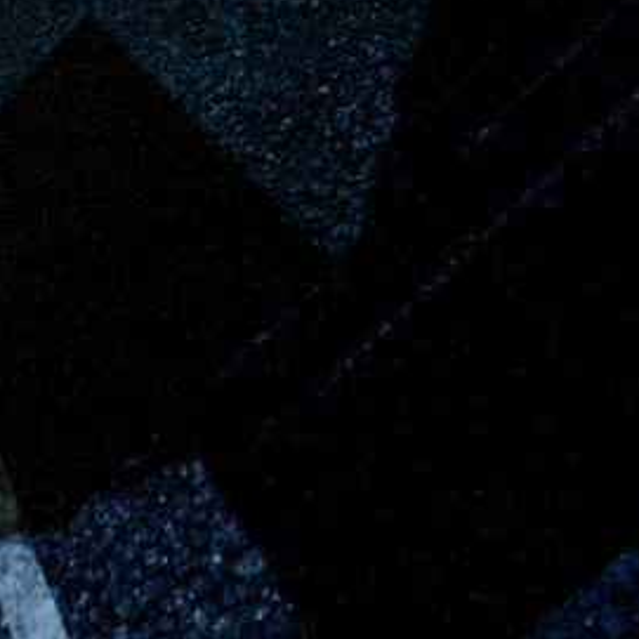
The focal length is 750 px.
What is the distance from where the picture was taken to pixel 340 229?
2536 millimetres

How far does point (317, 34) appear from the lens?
3.17 meters

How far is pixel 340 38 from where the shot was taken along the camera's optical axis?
10.1 feet

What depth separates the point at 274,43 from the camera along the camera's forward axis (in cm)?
329

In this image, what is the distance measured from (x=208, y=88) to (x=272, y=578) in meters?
2.15

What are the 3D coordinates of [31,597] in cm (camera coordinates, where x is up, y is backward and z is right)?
(-90, -232, -93)

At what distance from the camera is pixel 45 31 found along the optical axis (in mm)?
4436

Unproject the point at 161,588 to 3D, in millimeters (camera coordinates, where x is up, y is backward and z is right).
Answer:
(-784, -2095, -463)

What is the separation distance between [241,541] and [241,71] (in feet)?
6.56

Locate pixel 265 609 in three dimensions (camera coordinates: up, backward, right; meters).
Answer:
(-0.77, -1.89, -0.15)

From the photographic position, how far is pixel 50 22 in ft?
14.6

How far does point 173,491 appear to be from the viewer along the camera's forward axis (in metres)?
2.27

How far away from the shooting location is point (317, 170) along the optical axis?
275cm

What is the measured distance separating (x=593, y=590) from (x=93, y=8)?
3858 mm

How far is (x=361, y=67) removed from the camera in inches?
115
